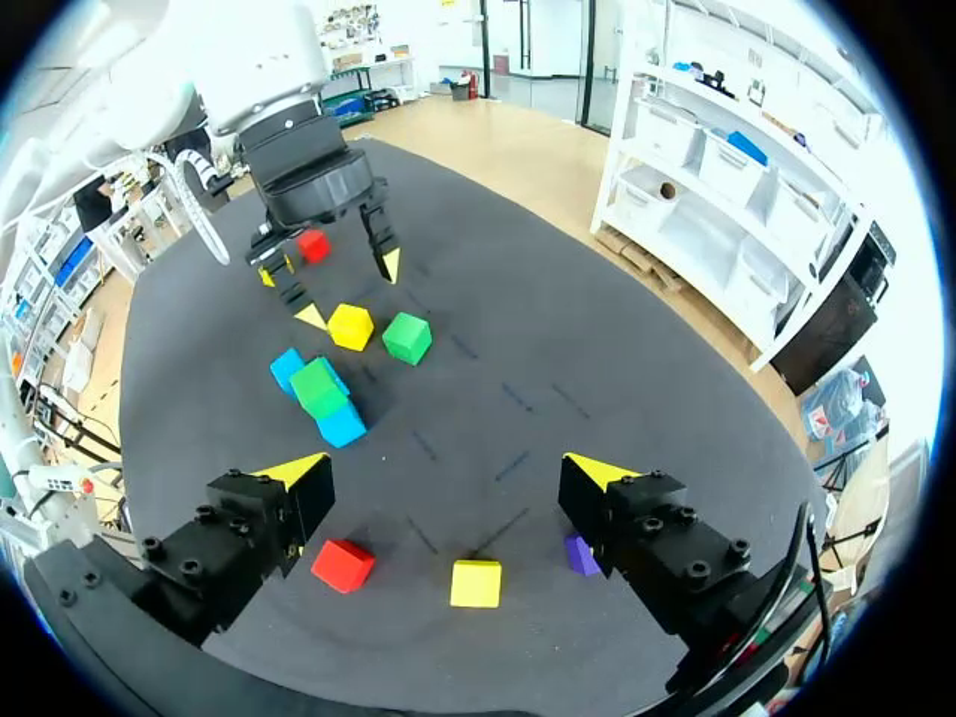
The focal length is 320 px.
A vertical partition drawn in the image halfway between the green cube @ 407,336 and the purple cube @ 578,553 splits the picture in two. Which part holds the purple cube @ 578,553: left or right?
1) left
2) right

2

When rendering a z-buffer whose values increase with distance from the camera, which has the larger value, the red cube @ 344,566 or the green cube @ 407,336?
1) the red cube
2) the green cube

2

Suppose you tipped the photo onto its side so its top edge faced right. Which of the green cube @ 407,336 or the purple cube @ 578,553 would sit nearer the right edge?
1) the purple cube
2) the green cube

2

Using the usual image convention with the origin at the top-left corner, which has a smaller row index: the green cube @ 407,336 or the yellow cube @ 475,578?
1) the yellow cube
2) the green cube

2

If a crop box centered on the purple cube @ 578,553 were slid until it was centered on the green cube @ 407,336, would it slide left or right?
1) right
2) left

2

